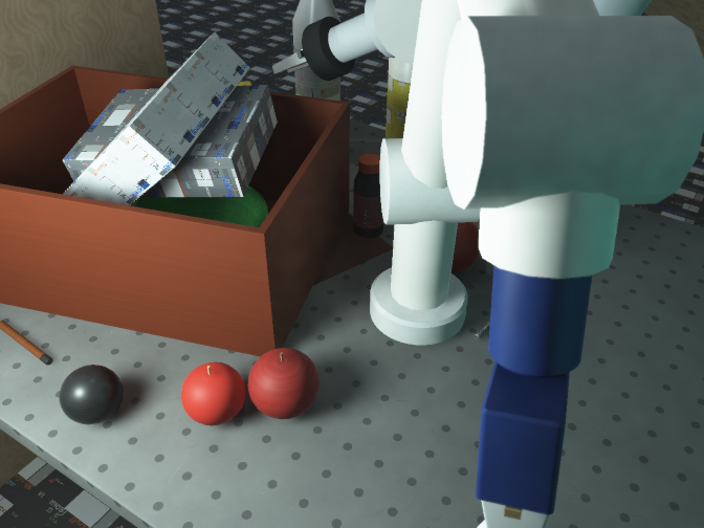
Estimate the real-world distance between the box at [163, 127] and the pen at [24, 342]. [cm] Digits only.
28.4
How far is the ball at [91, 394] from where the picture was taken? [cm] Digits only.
59.8
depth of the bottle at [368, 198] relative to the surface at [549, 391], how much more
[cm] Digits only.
51.8
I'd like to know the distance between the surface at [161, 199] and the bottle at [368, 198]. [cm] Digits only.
28.4
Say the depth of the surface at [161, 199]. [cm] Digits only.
87.9
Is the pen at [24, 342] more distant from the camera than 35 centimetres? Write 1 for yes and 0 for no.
1
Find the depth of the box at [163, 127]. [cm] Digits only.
64.9
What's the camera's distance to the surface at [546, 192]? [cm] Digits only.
27.6
